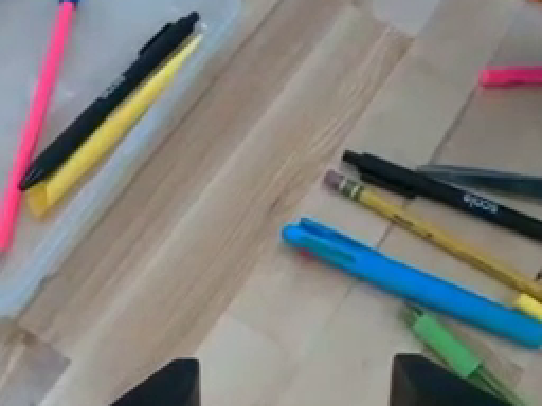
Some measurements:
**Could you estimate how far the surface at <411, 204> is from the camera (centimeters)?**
36.2 cm

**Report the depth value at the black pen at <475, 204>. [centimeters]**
35.8 cm

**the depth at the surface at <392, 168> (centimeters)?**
36.3 cm

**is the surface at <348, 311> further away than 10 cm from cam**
Yes

